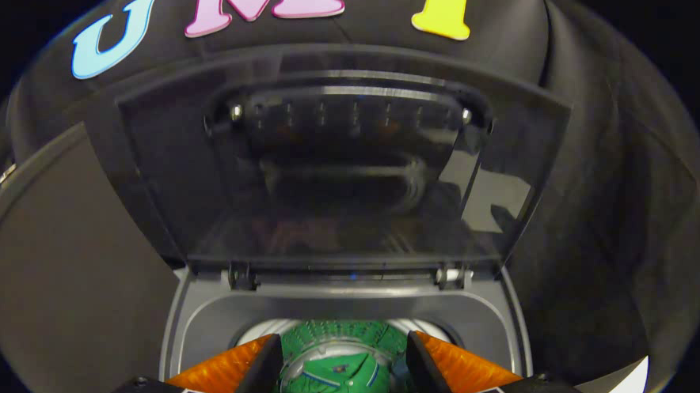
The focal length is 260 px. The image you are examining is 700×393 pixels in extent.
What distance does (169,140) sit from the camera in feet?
0.55

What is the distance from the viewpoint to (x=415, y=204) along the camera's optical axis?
0.711ft

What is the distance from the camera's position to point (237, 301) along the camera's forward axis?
0.23 metres

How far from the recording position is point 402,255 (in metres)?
0.25

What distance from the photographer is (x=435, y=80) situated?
6.17 inches

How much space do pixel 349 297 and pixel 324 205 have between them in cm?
11.0

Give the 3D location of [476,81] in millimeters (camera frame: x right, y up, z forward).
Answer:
(90, 100, 155)

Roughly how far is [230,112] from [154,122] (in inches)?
2.72

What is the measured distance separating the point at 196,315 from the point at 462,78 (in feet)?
1.09

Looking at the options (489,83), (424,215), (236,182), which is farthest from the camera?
(424,215)

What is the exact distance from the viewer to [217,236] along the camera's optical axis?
229 millimetres

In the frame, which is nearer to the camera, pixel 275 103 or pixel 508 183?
pixel 275 103

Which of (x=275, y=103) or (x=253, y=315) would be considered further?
(x=253, y=315)

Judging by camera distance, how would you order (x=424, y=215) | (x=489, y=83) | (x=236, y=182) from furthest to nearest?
(x=424, y=215)
(x=236, y=182)
(x=489, y=83)

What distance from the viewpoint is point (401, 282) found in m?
0.25

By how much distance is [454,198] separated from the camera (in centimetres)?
21.5

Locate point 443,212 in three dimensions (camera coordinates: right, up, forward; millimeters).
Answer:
(83, -14, 223)

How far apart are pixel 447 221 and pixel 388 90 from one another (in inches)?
5.64

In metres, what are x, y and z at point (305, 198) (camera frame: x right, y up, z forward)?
(-0.036, -0.002, 0.209)

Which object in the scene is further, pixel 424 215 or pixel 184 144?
pixel 424 215

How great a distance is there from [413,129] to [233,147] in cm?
13.2

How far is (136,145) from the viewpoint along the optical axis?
16.3cm
